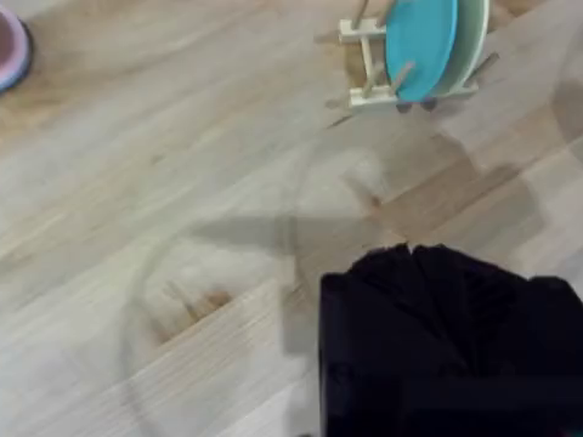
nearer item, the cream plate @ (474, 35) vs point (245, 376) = cream plate @ (474, 35)
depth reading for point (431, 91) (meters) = 0.387
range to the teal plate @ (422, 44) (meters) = 0.360
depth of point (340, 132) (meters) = 0.425
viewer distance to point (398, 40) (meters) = 0.394
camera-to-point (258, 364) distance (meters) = 0.396
